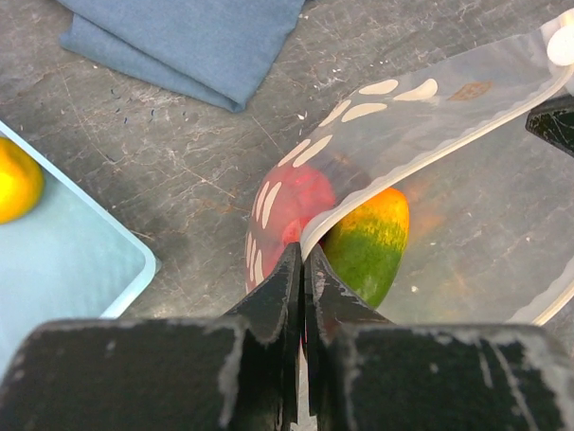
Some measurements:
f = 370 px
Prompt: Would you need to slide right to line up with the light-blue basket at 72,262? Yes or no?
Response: no

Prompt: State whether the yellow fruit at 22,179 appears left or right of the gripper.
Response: To line up with the yellow fruit at 22,179, the gripper must shift left.

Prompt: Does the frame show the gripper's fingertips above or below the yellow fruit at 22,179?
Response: In the frame, the gripper's fingertips are below the yellow fruit at 22,179.

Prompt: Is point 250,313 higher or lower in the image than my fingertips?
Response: In the image, point 250,313 appears lower than the fingertips.

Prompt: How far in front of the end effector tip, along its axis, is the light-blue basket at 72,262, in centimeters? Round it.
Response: In the gripper's forward direction, the gap from the tips to the light-blue basket at 72,262 measures 10 cm.

